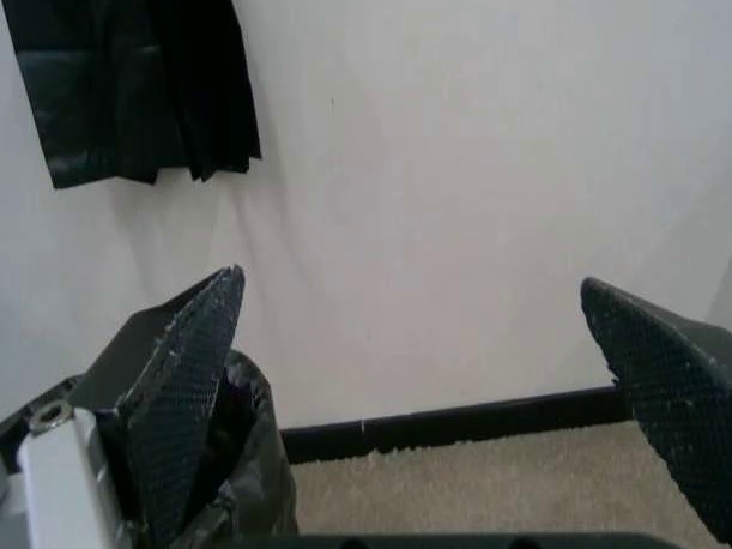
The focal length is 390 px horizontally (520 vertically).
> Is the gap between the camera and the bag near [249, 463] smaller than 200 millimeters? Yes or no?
No
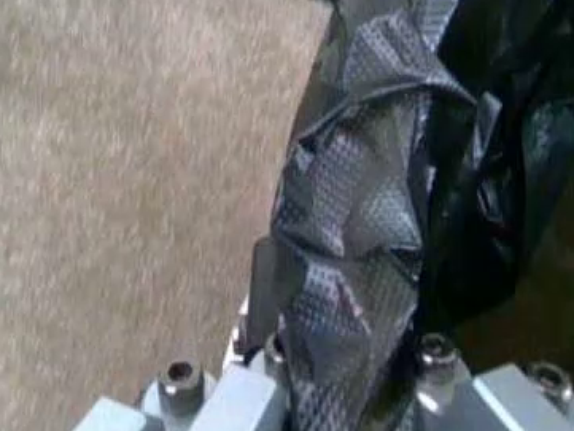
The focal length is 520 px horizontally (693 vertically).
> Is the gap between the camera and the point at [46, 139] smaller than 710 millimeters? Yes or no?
Yes
